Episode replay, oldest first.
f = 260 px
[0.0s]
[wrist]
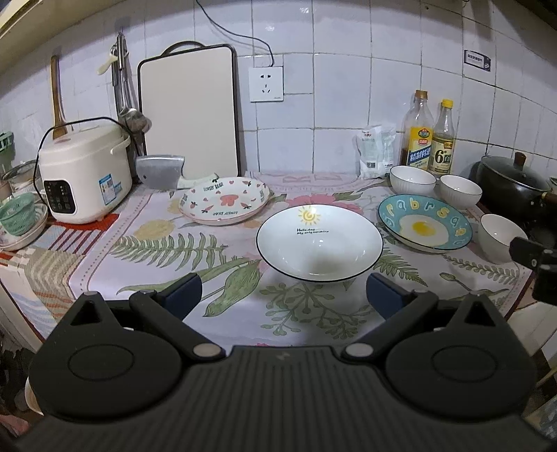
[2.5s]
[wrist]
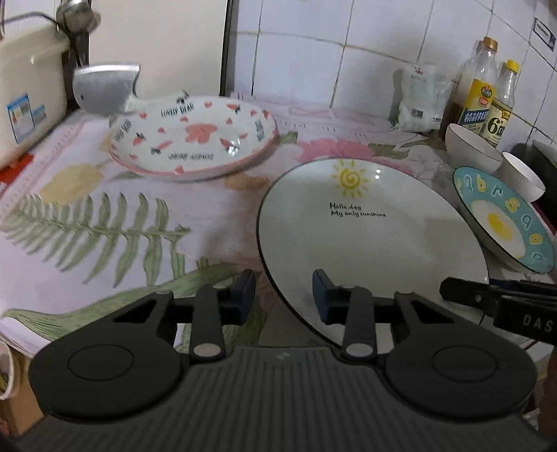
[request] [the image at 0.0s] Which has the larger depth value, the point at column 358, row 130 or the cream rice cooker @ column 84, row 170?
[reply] the point at column 358, row 130
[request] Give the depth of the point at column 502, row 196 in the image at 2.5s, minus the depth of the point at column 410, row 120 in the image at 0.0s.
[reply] -12.2in
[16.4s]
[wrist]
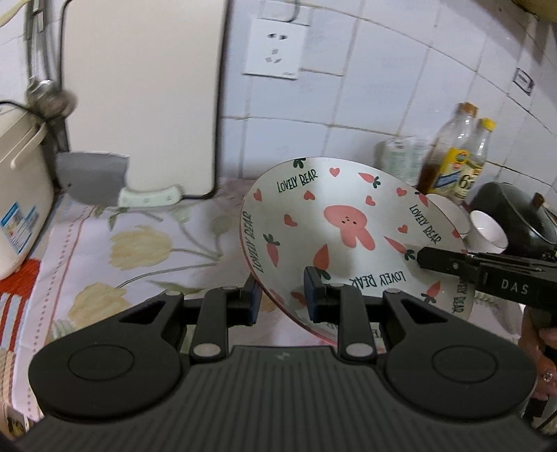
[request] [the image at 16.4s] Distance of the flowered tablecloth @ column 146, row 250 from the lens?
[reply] about 13.2in
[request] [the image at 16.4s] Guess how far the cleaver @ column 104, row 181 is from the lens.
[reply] about 14.4in
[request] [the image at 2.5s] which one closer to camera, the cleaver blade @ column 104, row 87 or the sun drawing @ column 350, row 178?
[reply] the sun drawing
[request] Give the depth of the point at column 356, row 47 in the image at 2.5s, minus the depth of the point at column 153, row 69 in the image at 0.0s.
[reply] -6.8in
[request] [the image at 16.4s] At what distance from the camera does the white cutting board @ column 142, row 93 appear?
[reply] about 12.4in
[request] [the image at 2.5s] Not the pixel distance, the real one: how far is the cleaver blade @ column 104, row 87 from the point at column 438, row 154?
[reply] about 24.1in
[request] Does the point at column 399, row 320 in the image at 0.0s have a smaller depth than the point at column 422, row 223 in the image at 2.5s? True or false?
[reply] true
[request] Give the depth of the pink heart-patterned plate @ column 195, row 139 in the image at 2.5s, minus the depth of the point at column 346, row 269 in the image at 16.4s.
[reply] 4.9in
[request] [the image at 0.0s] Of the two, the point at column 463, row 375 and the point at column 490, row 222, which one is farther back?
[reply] the point at column 490, row 222
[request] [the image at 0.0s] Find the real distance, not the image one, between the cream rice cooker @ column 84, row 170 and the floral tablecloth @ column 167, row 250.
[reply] about 11.3in
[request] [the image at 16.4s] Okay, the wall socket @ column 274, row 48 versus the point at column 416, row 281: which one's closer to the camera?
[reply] the point at column 416, row 281
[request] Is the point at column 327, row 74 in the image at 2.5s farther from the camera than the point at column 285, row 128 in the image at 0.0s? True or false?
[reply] false
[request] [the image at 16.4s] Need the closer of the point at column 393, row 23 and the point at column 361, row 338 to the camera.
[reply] the point at column 361, row 338
